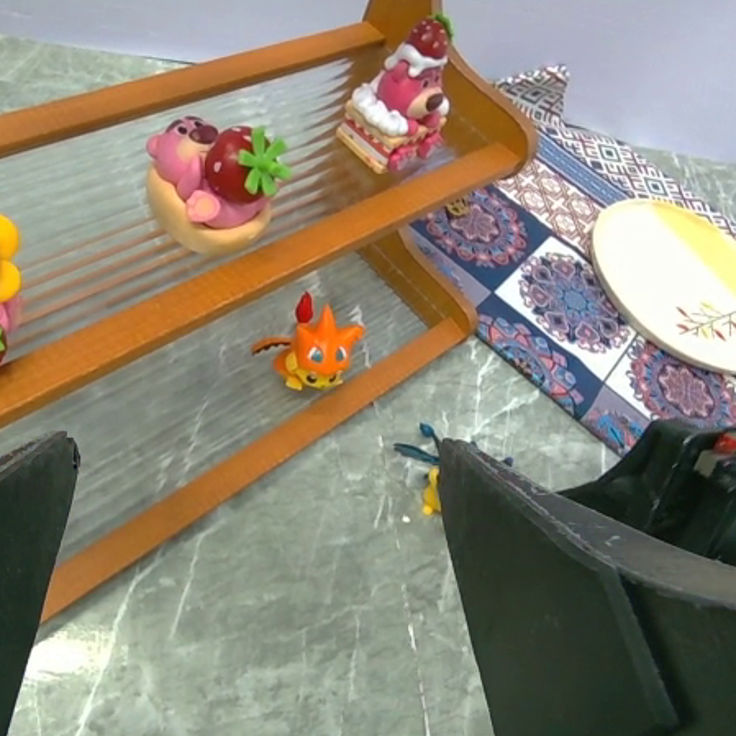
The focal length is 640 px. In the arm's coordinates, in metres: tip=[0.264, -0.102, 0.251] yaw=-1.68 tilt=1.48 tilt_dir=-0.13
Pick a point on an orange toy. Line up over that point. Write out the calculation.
Orange toy: pixel (317, 346)
Where the gripper would land: (157, 648)
Offset right in the image ≈ 0.067 m
Offset up in the image ≈ 0.154 m
Image right, in the arm's axes = (cos(yaw), sin(yaw)) = (cos(-1.68), sin(-1.68)) = (-0.109, -0.994)
Image up, in the arm's axes = (-sin(yaw), cos(yaw)) = (0.994, -0.109)
Move = offset right × image right + offset up × image up = 0.067 × (-0.109, -0.994) + 0.154 × (0.994, -0.109) = (0.146, -0.083) m
Goal = tip + move = (0.264, -0.102) + (0.146, -0.083) = (0.410, -0.185) m
Distance to move = √(0.146² + (-0.083)²) = 0.168 m
Lined up to begin with (within 0.02 m)? 0.168 ≥ 0.02, so no
